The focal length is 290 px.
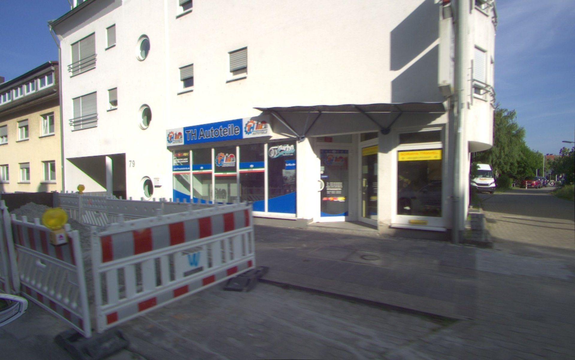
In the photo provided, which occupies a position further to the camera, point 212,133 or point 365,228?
point 212,133

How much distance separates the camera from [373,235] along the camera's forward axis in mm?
7242

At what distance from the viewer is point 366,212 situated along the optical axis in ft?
29.0

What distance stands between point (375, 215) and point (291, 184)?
2.72m

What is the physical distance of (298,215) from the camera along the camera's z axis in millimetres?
8378

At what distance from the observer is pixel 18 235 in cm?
361

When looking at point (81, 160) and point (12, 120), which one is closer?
point (81, 160)

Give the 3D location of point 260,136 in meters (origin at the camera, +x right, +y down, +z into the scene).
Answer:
(-0.82, -1.42, 8.93)

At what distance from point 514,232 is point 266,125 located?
24.3 ft

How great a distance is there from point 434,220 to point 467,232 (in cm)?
145

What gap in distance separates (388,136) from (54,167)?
21.5 m

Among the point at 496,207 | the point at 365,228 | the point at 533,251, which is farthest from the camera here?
the point at 496,207

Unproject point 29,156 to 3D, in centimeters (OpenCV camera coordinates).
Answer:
(-1704, -187, 1941)

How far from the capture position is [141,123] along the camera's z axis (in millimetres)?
12368

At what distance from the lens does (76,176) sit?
16.6 m

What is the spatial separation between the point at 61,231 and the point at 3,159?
89.4 ft

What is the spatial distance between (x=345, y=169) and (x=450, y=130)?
3.63m

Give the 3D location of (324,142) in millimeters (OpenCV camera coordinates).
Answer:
(1074, -1226, 8627)

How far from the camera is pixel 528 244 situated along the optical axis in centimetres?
653

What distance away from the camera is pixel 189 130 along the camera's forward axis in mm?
10438

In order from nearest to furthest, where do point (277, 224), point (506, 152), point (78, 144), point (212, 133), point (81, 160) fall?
1. point (277, 224)
2. point (212, 133)
3. point (78, 144)
4. point (81, 160)
5. point (506, 152)

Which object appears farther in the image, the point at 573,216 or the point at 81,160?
the point at 81,160

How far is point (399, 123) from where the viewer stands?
692 cm
